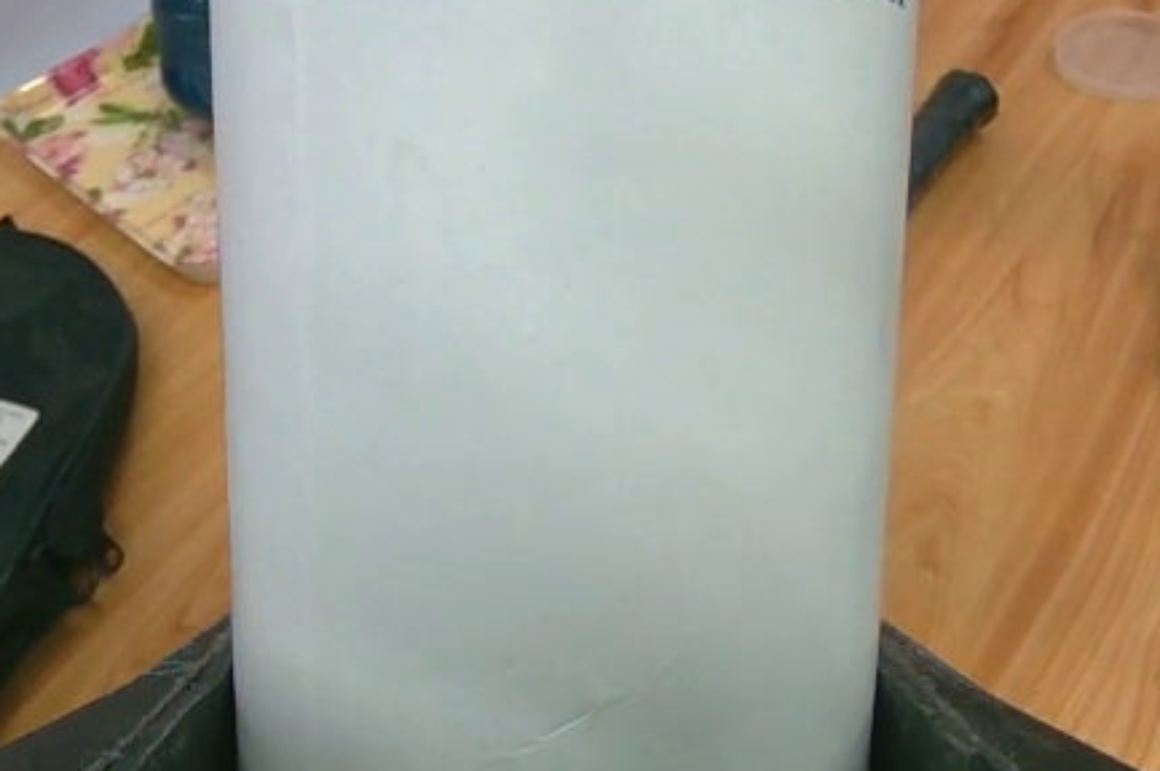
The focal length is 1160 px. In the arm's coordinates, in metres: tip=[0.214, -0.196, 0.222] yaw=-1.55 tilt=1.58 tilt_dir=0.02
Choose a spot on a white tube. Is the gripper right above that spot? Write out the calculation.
White tube: pixel (561, 121)
Spot straight below the gripper: (559, 623)
Offset right in the picture ≈ 0.012 m
Offset up in the picture ≈ -0.012 m, after correcting for the viewing angle (in raw pixels, the point is above the landing spot)
Picture right, in the arm's axes = (cos(yaw), sin(yaw)) = (cos(-1.55), sin(-1.55)) = (0.021, -1.000)
Picture up, in the arm's axes = (-sin(yaw), cos(yaw)) = (1.000, 0.021)
Move = offset right × picture right + offset up × picture up = 0.012 × (0.021, -1.000) + (-0.012) × (1.000, 0.021) = (-0.012, -0.012) m
Goal = tip + move = (0.214, -0.196) + (-0.012, -0.012) = (0.202, -0.208) m
Distance to move = √((-0.012)² + (-0.012)²) = 0.017 m
Lined up (within 0.02 m)? 0.017 < 0.02, so yes
